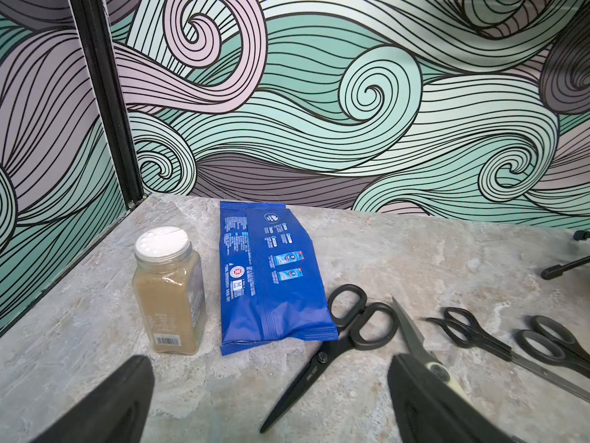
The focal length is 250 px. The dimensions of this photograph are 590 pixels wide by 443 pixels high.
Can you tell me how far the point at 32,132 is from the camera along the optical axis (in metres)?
0.28

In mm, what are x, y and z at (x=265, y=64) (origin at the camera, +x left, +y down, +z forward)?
(50, -239, 406)

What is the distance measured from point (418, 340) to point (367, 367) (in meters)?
0.06

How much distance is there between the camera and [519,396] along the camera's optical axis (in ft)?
0.76

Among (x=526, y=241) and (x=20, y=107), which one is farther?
(x=526, y=241)

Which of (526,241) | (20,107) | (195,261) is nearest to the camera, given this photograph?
(195,261)

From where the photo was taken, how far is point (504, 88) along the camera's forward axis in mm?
446

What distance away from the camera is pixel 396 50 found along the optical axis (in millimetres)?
411

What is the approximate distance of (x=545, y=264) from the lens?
40.6 centimetres

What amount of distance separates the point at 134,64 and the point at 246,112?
198 mm

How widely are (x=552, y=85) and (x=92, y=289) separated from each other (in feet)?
2.38

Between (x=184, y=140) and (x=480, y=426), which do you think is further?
(x=184, y=140)

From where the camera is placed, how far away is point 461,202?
0.53 m

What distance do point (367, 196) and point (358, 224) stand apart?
0.10m

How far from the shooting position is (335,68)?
415mm

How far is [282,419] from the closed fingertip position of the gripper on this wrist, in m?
0.13

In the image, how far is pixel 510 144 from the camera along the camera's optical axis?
48.7cm

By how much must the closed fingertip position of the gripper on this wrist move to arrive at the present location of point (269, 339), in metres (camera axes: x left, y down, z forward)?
(0.015, 0.051, 0.135)

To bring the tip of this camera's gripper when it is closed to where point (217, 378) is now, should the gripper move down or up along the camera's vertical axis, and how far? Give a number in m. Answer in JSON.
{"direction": "down", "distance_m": 0.074}

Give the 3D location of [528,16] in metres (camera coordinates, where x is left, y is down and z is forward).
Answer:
(-0.337, -0.280, 0.403)

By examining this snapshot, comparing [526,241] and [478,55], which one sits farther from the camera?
[526,241]

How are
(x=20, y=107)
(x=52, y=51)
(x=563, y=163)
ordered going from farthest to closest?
(x=563, y=163) > (x=52, y=51) > (x=20, y=107)

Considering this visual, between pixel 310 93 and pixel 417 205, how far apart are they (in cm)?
29.6

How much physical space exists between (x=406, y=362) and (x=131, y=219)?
1.399 feet

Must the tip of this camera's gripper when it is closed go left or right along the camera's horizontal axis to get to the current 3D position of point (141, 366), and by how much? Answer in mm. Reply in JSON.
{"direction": "left", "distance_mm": 45}

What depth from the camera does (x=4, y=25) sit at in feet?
0.80

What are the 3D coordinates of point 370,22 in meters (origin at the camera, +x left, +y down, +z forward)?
(-0.110, -0.279, 0.391)
